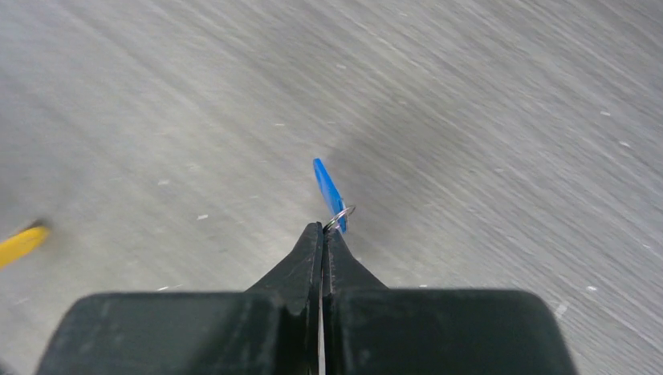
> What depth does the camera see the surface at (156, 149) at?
22.6cm
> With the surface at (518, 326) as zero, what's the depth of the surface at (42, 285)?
19.9cm
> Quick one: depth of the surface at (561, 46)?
21.3cm
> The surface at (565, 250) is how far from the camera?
21.5cm
